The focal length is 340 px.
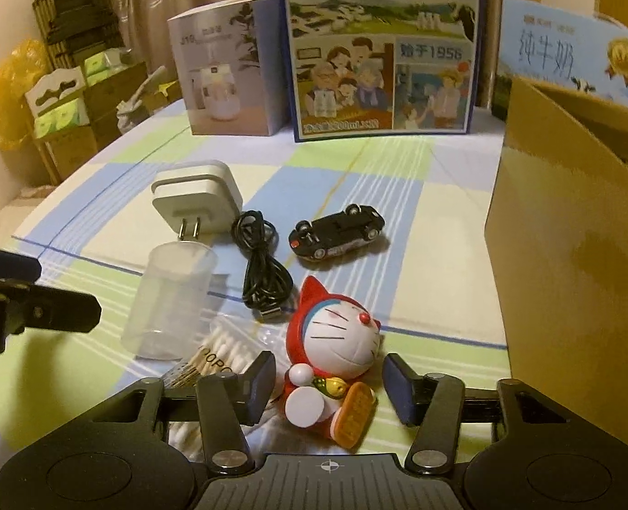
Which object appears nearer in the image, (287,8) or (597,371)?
(597,371)

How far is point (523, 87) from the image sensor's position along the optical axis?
5.87 inches

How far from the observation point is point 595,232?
0.085 m

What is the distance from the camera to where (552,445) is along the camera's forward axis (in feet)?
0.160

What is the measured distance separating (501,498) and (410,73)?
0.391 meters

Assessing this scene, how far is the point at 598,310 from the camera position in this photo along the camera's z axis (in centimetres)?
8.0

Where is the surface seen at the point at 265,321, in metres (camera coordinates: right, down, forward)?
(-0.029, 0.040, 0.203)

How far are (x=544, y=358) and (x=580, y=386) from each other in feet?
0.117

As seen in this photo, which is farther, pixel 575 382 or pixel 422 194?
pixel 422 194

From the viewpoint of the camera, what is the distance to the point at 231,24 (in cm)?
31.9

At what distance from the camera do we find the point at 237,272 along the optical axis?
9.31 inches

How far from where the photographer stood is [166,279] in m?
0.202

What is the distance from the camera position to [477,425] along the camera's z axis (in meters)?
0.136

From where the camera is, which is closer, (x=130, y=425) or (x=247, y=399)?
(x=130, y=425)

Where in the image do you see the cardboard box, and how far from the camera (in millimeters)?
(581,260), 95 millimeters

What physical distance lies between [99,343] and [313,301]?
0.519ft

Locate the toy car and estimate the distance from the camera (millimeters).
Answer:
(337, 233), 229 millimeters

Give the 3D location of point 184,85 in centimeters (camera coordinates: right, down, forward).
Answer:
(-17.4, -22.9, 39.8)

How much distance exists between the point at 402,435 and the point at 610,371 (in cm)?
10.2

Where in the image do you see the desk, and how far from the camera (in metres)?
[421,292], 0.208 metres

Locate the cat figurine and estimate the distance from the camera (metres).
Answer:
(330, 360), 0.140 metres
